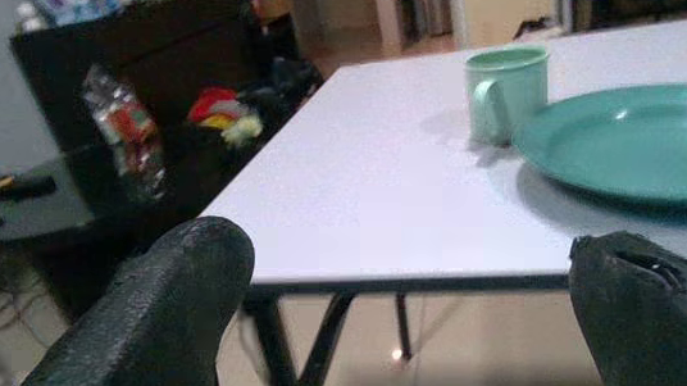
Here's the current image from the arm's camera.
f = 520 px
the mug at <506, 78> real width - 70 millimeters
